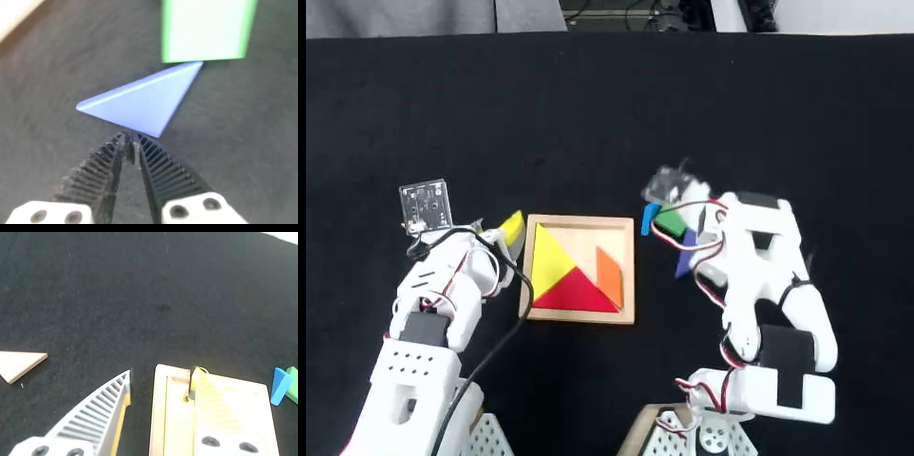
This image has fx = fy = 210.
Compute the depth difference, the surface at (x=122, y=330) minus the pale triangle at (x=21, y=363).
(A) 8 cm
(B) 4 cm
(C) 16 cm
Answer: B
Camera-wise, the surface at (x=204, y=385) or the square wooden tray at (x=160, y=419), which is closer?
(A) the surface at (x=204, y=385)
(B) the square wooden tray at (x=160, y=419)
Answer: A
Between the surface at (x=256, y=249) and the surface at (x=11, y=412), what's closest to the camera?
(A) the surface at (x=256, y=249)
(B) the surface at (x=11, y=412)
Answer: B
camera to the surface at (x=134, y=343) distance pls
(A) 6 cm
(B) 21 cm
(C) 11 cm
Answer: B
